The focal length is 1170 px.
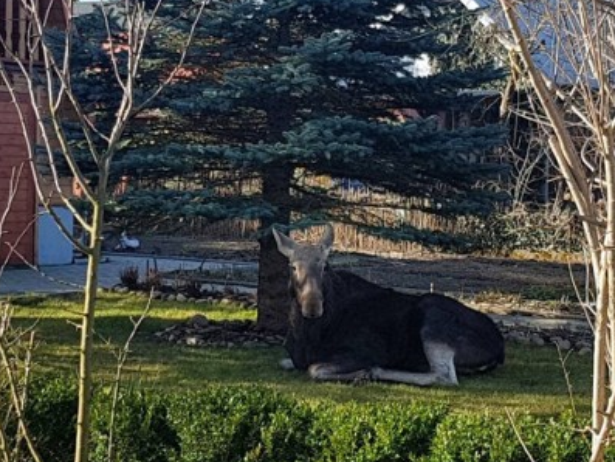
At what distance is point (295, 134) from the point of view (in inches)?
455

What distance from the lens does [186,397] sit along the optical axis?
6.98 metres

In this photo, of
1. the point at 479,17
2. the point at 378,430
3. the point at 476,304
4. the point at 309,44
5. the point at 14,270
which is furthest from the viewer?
the point at 14,270

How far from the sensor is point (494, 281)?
1940 cm

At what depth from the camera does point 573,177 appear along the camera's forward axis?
3007 mm

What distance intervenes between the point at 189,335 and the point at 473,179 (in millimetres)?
3484

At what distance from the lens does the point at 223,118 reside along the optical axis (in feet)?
43.0

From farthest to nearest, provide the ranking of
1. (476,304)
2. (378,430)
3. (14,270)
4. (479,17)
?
(14,270)
(476,304)
(479,17)
(378,430)

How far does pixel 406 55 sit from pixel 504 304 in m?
4.88

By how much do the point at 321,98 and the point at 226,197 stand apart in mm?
1617

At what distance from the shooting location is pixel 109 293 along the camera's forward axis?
16630 millimetres

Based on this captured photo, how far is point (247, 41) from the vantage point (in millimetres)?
12776

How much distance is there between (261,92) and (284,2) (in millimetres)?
937

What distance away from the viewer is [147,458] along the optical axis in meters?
6.88

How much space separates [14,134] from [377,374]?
1162 cm

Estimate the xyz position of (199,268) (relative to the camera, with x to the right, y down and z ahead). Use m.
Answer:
(-1.83, 0.64, 19.83)

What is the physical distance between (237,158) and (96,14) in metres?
2.52

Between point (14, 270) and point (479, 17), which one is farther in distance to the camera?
point (14, 270)

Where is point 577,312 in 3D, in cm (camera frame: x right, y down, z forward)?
(364, 110, 1563)

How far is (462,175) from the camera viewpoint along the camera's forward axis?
12388mm

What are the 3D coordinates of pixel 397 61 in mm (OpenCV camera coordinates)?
(922, -1742, 11959)

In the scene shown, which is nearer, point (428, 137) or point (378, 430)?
point (378, 430)
